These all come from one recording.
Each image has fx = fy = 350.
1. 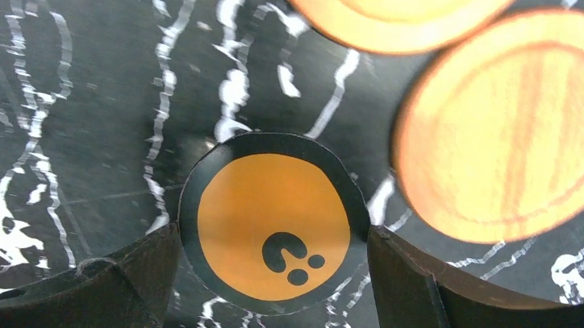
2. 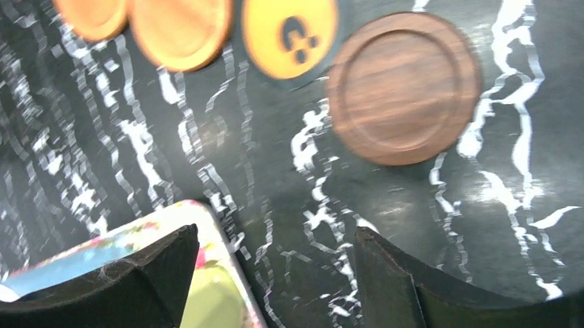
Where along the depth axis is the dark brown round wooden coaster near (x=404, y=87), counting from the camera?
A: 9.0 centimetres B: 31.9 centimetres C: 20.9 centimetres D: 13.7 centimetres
C
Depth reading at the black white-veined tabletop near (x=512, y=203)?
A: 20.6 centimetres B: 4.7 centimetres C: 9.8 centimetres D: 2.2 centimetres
A
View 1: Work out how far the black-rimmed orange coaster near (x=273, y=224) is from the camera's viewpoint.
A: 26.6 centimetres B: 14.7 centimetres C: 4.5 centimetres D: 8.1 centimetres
B
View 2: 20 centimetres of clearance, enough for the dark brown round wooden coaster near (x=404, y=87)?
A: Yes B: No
A
